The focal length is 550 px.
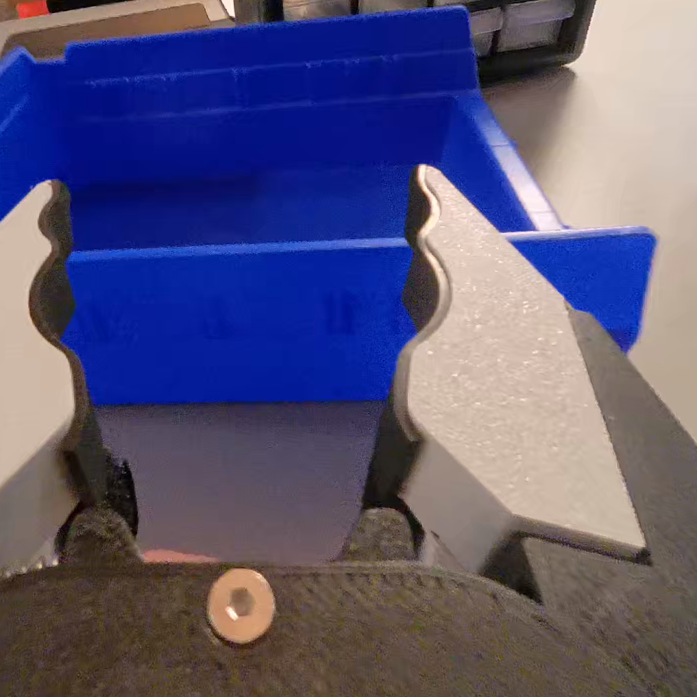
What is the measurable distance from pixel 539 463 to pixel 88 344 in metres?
0.18

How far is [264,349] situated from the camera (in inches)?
8.41

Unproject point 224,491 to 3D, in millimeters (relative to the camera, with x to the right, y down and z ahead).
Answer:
(-52, 54, 229)

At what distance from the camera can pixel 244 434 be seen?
0.801 feet

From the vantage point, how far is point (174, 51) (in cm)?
30.0

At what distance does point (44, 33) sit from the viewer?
0.57 metres

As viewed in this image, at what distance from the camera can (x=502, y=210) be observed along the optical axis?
28.7 centimetres

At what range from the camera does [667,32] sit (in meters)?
0.52

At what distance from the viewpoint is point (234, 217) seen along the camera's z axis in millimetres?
337

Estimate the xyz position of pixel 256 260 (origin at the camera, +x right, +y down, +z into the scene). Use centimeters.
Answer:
(-3.1, -2.9, 17.4)

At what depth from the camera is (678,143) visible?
0.40m

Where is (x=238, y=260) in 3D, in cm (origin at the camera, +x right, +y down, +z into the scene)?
(-3.7, -2.9, 17.3)

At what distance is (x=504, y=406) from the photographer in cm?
8.2
